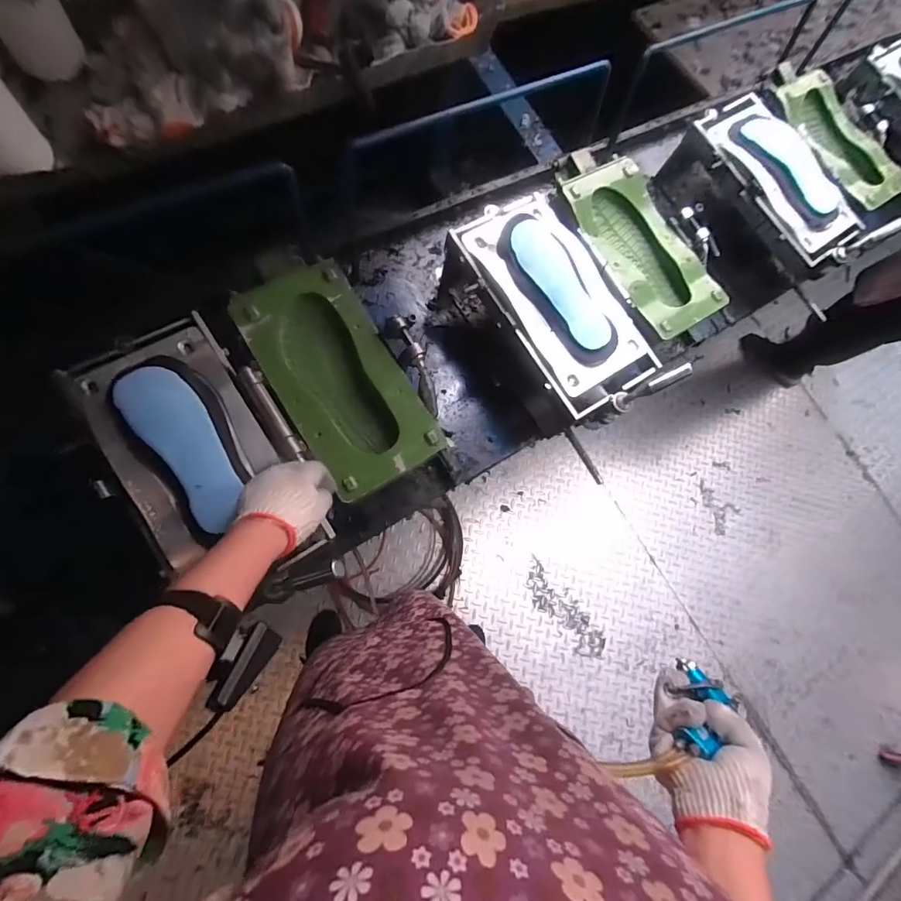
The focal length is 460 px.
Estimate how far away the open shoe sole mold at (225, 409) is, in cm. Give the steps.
Endpoints: (117, 482), (417, 349)
Actual span ≈ 44.4 cm
Apparent span = √((417 − 117)² + (482 − 349)²) = 328 px
Distance from the camera = focal length × actual span / apparent span = 460 × 44.4 / 328 = 62.3 cm
